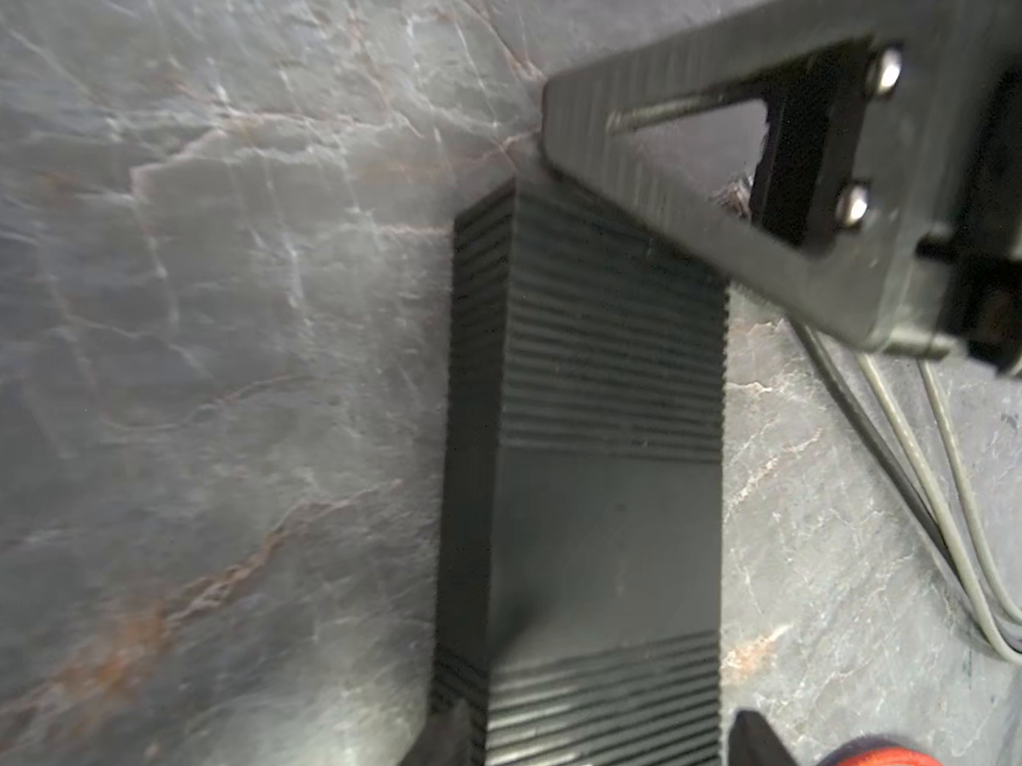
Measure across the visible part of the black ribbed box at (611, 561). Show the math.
Real size ≈ 6.5 cm
Endpoints: (440, 559), (719, 563)
Size in the image = sqrt((719 - 440)^2 + (563 - 559)^2) = 279 px
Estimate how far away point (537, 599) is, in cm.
11.2
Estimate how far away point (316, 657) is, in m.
0.11
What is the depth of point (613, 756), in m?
0.12
